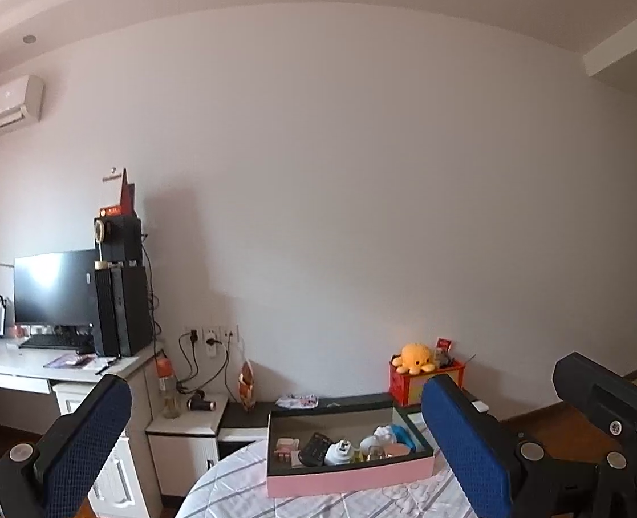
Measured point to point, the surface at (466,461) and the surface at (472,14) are 2.51 m apart.
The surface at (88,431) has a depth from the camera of 0.07 m.
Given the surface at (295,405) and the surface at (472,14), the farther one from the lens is the surface at (472,14).
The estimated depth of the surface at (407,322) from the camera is 1.67 m.
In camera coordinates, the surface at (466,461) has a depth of 0.08 m.
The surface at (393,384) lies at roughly 1.58 m from the camera.
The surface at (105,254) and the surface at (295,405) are 1.06 m apart.
